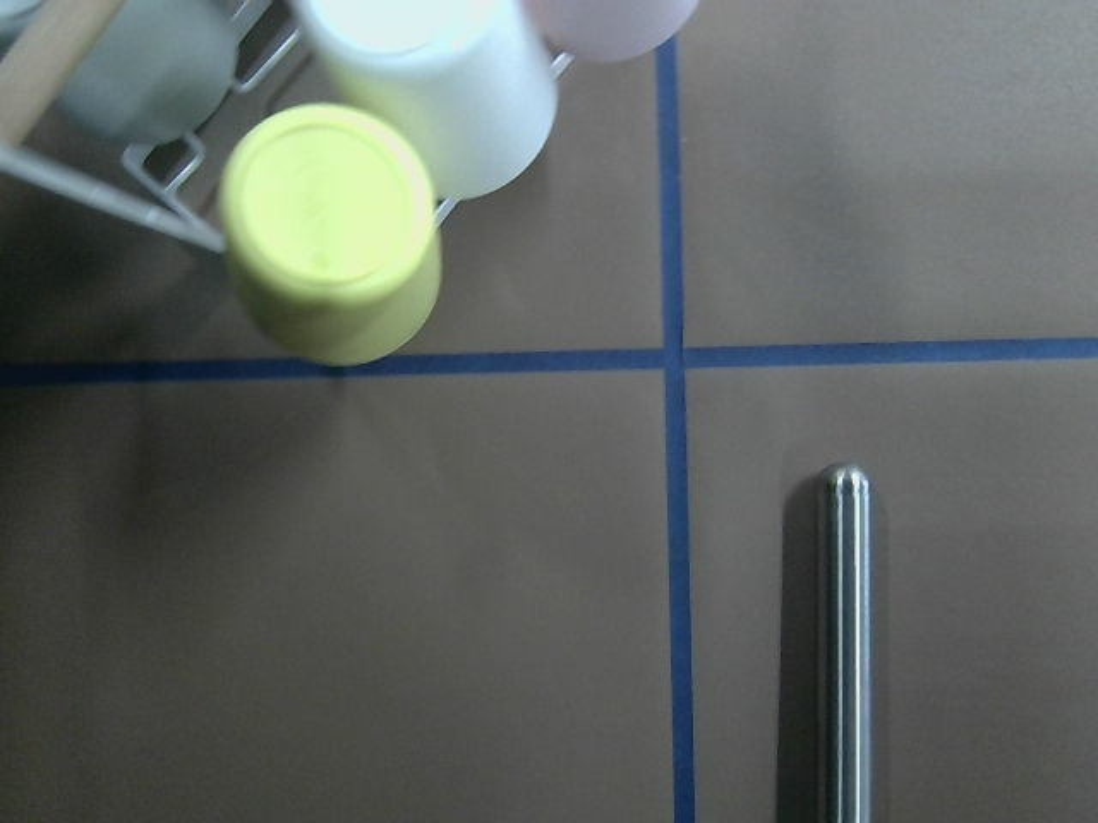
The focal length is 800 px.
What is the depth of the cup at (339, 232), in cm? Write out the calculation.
Actual size ≈ 5.5 cm
Edges: (229, 251), (433, 217)
Apparent size = √((433 - 229)² + (251 - 217)²) = 207 px
Distance from the camera = focal length × actual size / apparent size = 800 × 5.5 / 207 = 21.3 cm
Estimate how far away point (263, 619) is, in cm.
37.5
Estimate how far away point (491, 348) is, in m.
0.370
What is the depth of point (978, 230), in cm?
36.3
